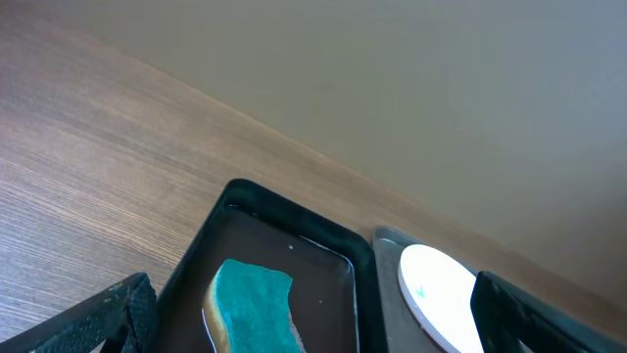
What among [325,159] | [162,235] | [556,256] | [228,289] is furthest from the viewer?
[556,256]

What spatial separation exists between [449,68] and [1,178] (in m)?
0.599

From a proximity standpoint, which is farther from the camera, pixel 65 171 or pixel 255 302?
pixel 65 171

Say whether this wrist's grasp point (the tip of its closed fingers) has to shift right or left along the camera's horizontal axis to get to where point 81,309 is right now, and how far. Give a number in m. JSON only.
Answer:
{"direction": "left", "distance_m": 0.052}

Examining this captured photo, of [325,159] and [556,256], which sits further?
[556,256]

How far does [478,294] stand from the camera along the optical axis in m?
0.091

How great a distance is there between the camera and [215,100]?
0.573 metres

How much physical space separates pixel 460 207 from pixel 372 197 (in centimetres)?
23.5

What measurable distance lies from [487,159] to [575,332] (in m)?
0.647

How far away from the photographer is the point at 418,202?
2.241 feet

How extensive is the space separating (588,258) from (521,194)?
27.9 centimetres

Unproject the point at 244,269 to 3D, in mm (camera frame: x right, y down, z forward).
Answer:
(-46, 60, 207)

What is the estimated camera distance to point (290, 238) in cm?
37.5

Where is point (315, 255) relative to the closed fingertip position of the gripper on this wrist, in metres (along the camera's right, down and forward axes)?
(0.002, 0.058, 0.278)

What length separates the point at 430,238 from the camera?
574mm

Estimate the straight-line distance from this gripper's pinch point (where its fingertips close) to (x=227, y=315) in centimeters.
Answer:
10.7

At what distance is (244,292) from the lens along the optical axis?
0.195 meters

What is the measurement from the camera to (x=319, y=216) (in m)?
0.369

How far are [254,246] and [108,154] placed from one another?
0.185m

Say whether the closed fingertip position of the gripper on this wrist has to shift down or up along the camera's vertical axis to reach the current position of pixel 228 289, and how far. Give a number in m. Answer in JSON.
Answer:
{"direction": "down", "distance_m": 0.034}

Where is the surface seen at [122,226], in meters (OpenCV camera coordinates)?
(-0.169, 0.043, 0.278)

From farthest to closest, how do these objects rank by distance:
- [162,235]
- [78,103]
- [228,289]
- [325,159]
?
[325,159] → [78,103] → [162,235] → [228,289]

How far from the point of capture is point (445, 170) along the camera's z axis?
25.41 inches

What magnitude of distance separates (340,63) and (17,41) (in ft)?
1.492

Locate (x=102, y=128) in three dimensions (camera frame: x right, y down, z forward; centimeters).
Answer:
(-24.6, -5.6, 36.5)

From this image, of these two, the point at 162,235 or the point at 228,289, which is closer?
the point at 228,289

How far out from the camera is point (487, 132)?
604 mm
